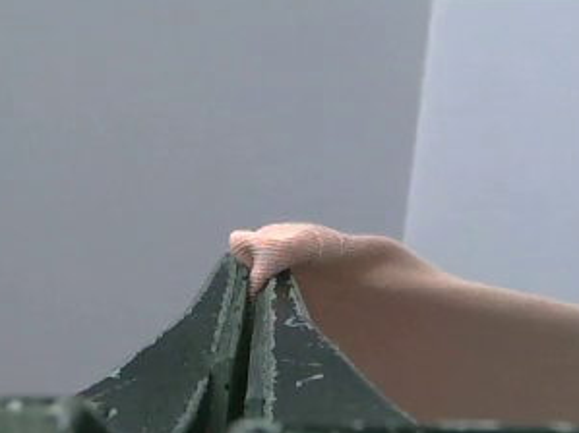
1. If you measured straight from pixel (188, 28) to pixel (113, 229) with a ruler, what would you get, in cm?
Around 20.4 cm
2. what depth is pixel (523, 53) at
In cm, please.
Around 89.5 cm
3. In this picture, how far from the camera is pixel (500, 58), in cm?
Around 92.0 cm
4. Say how far pixel (523, 53) is from pixel (500, 58). In cm, please.
Around 3.2 cm
5. I want to know how far pixel (113, 229) is from the camera. In cm, please.
Around 71.8 cm
6. Checking: how far is pixel (361, 128) from pixel (53, 53), in cm?
Around 38.5 cm
7. Let me know the depth of pixel (86, 240). In cm, please.
Around 70.3 cm
8. Say which is nearer to the lens: pixel (361, 128) or pixel (53, 53).
Pixel (53, 53)
